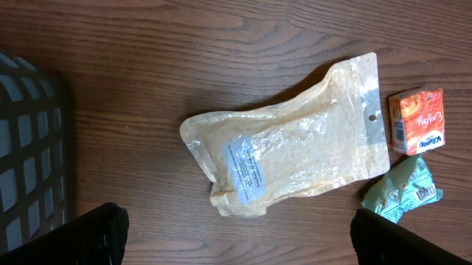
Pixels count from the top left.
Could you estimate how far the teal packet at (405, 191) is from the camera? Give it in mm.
Roughly 298 millimetres.

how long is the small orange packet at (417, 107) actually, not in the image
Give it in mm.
Looks like 78 millimetres.

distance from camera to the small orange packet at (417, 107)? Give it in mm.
I'd say 280 millimetres.

